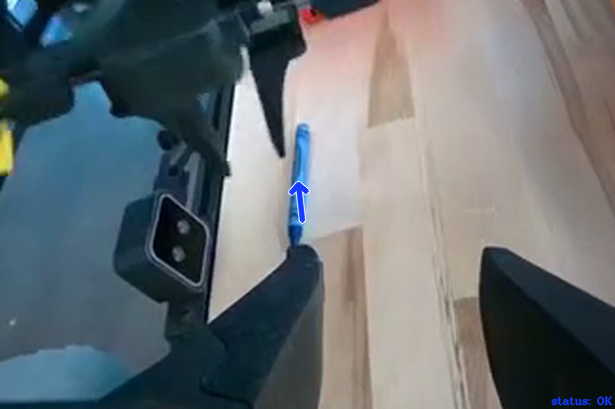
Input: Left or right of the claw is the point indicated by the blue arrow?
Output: left
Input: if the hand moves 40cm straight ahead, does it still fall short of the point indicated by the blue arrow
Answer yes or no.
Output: no
